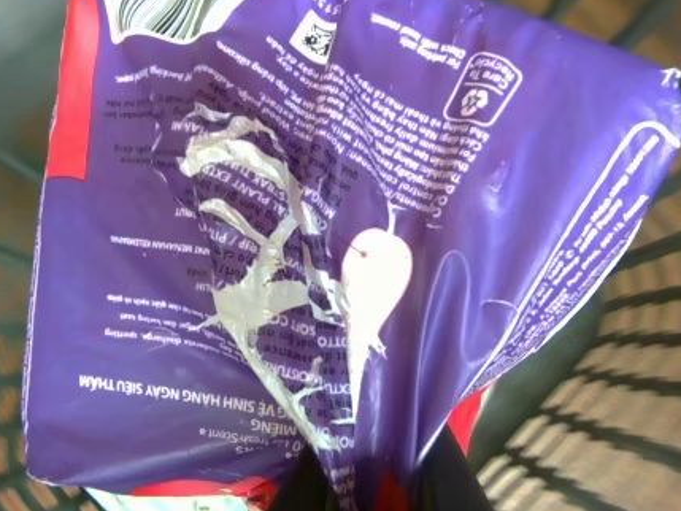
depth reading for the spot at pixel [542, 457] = 29.0 cm
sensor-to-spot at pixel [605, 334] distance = 34.7 cm
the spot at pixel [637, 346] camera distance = 30.2 cm
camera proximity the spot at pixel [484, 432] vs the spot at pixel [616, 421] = the spot at pixel [616, 421]
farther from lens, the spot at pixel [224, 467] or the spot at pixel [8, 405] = the spot at pixel [8, 405]
